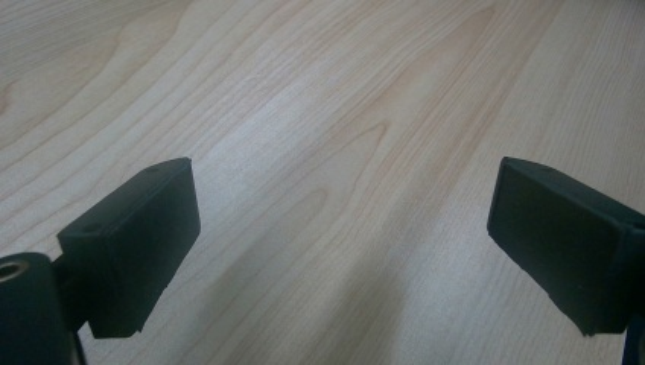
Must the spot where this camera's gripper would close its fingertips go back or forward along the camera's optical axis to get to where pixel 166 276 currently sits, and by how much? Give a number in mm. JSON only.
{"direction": "back", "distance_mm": 35}

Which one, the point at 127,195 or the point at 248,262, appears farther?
the point at 248,262

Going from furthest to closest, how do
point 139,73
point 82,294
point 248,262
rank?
point 139,73, point 248,262, point 82,294

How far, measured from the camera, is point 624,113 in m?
0.193

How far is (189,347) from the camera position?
101 millimetres

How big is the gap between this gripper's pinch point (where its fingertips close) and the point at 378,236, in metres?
0.026

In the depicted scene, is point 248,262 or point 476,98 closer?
point 248,262

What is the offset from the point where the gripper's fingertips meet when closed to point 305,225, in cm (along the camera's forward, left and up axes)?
(1.5, 1.7, -1.0)

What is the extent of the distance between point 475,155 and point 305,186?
8.6 centimetres

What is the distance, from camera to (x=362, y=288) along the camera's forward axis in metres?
0.119

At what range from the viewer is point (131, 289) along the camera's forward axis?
6.5cm

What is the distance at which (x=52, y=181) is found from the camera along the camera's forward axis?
120 mm

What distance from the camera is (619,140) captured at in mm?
180

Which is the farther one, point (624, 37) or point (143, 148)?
point (624, 37)

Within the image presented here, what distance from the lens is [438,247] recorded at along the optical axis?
5.17 inches

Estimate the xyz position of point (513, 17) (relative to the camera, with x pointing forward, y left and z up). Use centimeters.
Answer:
(22.6, -13.3, 11.4)

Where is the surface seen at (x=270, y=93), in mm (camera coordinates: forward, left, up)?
(158, 24, 42)

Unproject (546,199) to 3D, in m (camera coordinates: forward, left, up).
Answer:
(0.074, -0.051, -0.004)

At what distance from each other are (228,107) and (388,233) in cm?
9.0

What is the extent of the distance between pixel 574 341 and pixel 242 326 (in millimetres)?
120

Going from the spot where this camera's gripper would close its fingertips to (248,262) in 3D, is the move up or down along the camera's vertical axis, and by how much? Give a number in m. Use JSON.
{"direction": "down", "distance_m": 0.022}

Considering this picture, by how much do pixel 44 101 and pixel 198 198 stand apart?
0.264ft

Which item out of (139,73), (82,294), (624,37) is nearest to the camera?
(82,294)

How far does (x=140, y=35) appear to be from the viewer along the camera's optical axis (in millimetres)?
164

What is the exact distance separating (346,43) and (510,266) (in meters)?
0.139

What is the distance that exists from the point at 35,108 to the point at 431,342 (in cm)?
17.9

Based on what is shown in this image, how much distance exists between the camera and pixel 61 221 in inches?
4.48
